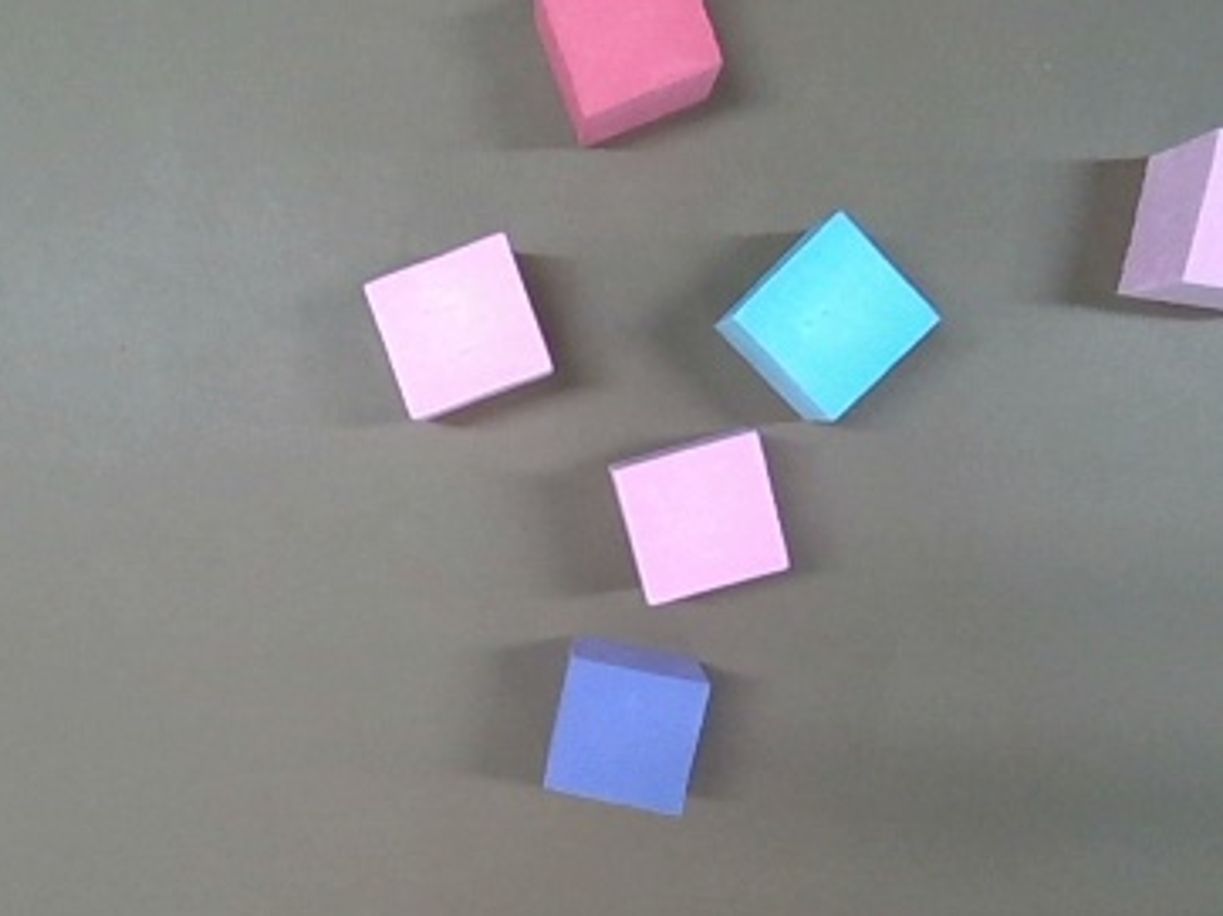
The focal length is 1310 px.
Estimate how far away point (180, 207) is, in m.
0.607
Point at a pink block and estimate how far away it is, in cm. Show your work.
Location: (619, 11)
Edges: (553, 63), (705, 6)
Span in pixels = sqrt((705 - 553)^2 + (63 - 6)^2) = 162 px
Real span: about 6.4 cm
Depth = focal length * real span / span in pixels = 1310 * 6.4 / 162 = 51.8 cm
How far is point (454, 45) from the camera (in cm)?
58.6
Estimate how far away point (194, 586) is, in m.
0.635
